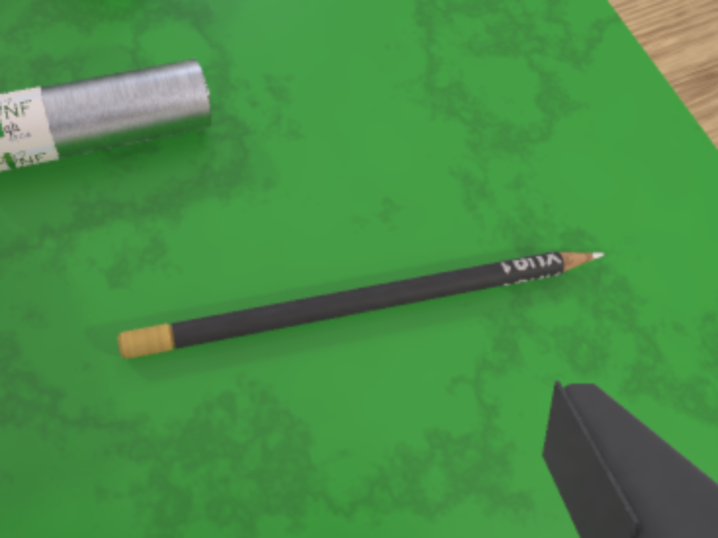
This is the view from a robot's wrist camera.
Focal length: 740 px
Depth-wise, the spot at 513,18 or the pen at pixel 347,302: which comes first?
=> the pen at pixel 347,302
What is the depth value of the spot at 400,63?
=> 9.9 in
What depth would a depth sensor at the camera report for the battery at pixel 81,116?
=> 7.9 in
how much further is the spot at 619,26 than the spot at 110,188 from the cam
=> 2.3 in
